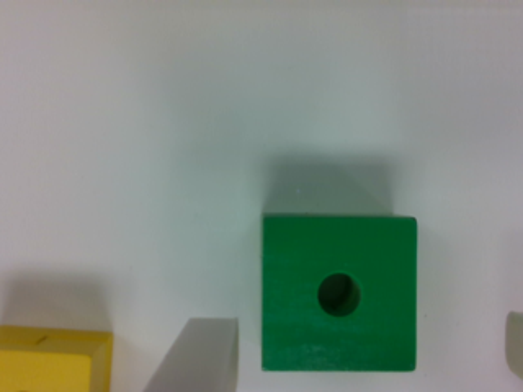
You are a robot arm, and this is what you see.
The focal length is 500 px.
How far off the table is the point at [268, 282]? 2.8 centimetres
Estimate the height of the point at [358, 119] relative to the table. 0.0 centimetres
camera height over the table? 21.8 centimetres
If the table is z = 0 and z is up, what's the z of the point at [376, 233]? 2.8 centimetres
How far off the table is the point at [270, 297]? 2.8 centimetres
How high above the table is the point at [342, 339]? 2.8 centimetres
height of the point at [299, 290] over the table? 2.8 centimetres
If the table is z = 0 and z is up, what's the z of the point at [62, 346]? 1.8 centimetres
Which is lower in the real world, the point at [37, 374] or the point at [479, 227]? the point at [479, 227]
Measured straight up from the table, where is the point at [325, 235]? 2.7 centimetres
